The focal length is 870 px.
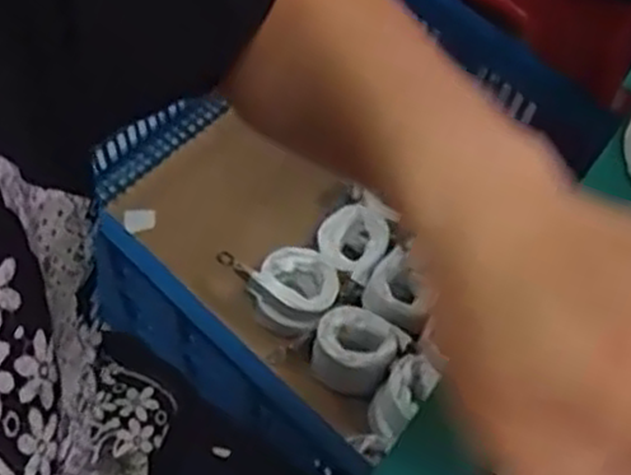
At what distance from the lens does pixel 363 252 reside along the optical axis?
123.8cm

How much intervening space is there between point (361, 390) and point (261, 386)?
41.2cm

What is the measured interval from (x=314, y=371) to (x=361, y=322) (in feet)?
0.337

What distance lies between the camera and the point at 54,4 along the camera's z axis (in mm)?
268

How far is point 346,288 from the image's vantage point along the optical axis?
3.952 ft

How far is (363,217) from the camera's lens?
1.226 meters

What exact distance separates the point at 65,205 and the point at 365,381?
2.899 ft

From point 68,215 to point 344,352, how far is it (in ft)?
2.722

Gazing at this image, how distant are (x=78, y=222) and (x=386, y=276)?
887mm

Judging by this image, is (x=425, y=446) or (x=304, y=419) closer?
(x=425, y=446)

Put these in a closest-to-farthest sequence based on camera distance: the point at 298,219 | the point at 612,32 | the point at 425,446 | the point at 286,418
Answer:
the point at 425,446 < the point at 286,418 < the point at 612,32 < the point at 298,219

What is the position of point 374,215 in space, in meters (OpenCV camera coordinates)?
(0.083, -0.030, 1.223)

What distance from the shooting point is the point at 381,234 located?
4.016 feet

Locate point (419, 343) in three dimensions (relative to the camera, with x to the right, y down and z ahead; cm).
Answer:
(13.6, 13.9, 114.1)

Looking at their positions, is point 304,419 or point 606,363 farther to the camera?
point 304,419

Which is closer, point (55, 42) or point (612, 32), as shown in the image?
point (55, 42)

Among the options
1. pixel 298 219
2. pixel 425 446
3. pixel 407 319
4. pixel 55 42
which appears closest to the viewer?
pixel 55 42

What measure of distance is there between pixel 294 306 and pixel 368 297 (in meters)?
0.101

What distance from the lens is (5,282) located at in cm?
26.3

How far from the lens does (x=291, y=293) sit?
1174mm

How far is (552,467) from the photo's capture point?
0.207 metres

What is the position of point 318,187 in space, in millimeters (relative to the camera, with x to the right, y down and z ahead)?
(5, -74, 1296)

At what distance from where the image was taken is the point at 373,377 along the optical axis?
1147mm
